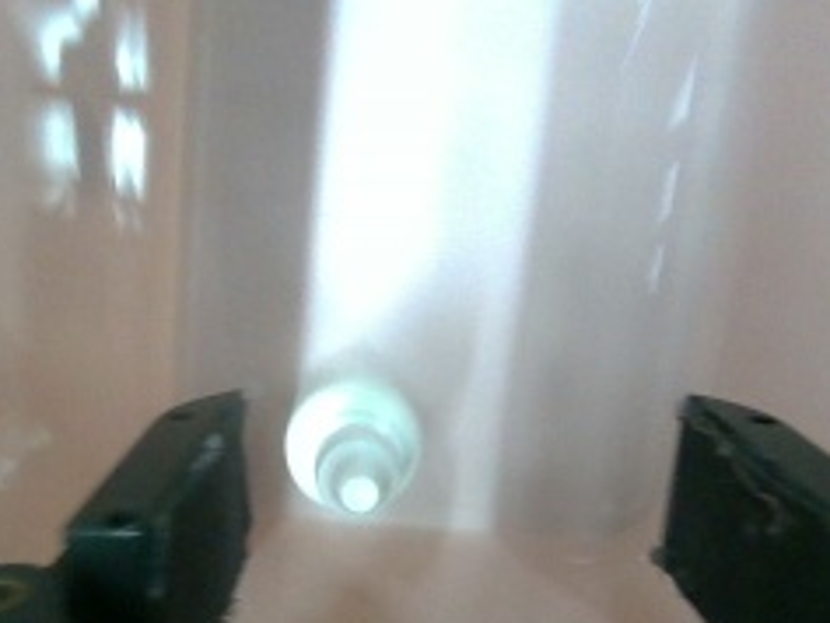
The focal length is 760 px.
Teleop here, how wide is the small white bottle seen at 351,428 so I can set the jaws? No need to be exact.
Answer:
4 cm
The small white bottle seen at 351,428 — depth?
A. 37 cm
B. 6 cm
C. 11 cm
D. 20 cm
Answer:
D. 20 cm
